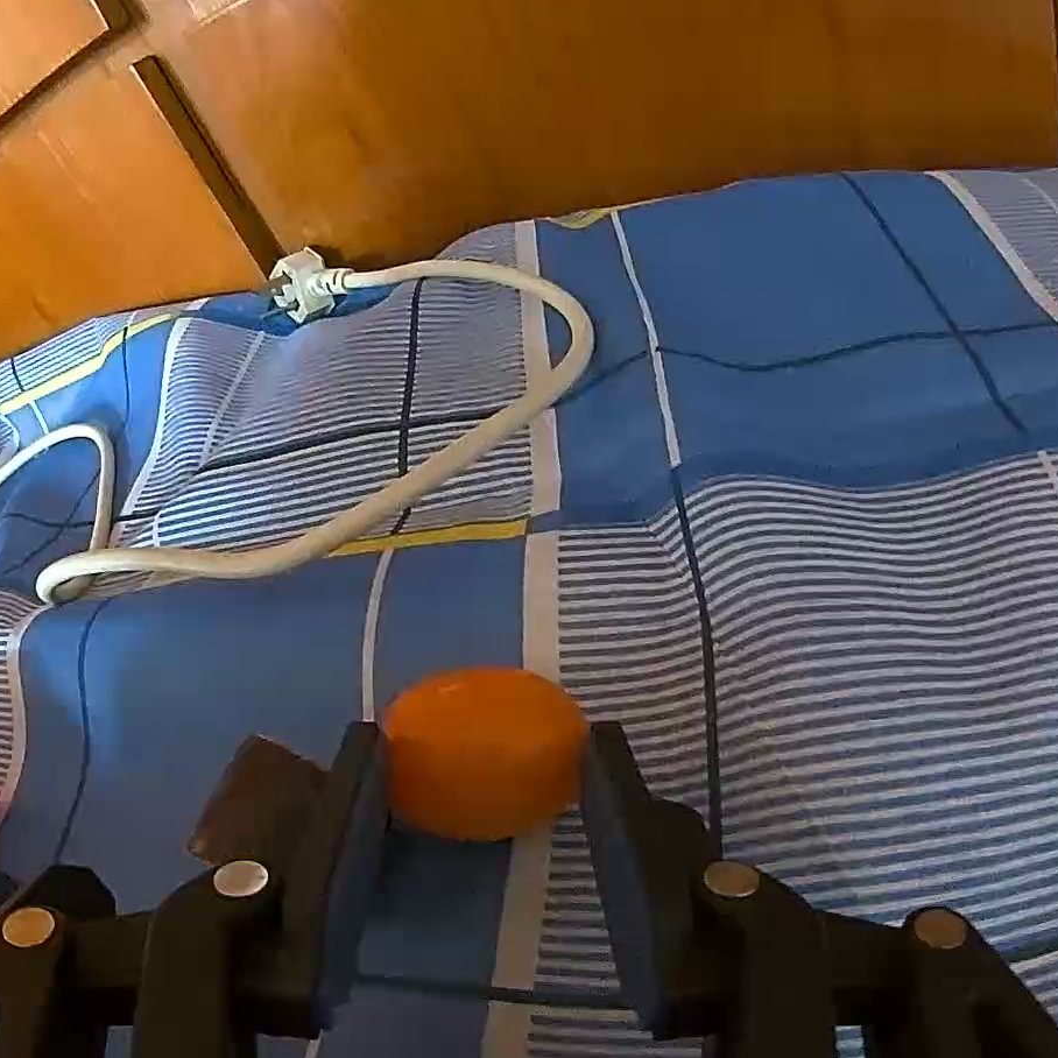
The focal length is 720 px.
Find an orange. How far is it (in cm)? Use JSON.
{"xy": [480, 745], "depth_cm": 12.0}
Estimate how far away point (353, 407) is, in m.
0.22
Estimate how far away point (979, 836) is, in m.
0.10
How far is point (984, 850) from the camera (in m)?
0.10
